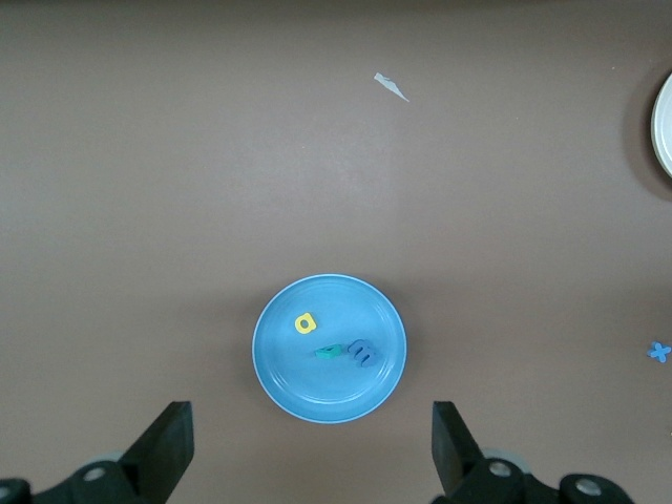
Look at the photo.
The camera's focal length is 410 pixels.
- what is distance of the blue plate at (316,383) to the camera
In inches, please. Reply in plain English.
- 21.3 inches or so.
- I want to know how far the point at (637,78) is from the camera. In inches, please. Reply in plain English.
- Its depth is about 21.0 inches.
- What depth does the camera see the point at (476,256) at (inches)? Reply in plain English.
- Depth: 21.4 inches.
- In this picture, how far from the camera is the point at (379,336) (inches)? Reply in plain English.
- Close to 21.2 inches.
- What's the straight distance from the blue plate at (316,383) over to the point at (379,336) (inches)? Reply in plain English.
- Best guess: 4.1 inches.
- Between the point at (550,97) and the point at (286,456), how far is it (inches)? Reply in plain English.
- It's about 23.6 inches.
